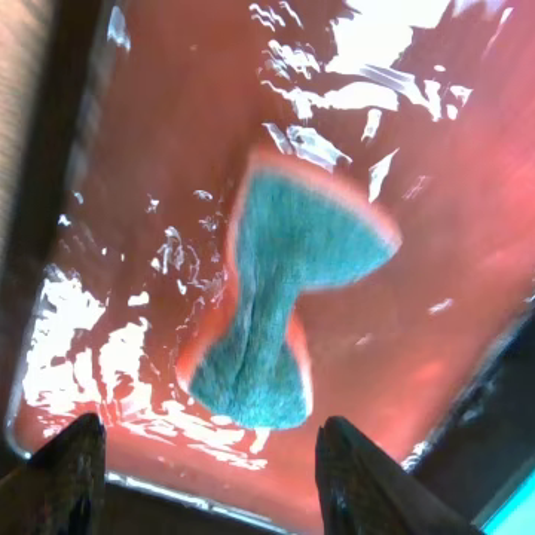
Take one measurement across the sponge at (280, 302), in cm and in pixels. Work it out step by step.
Real size ≈ 9.0 cm
Edges: (230, 417), (335, 177)
Apparent size = √((335 − 230)² + (417 − 177)²) = 262 px
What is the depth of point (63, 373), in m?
0.20
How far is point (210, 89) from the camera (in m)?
0.15
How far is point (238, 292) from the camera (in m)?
0.16
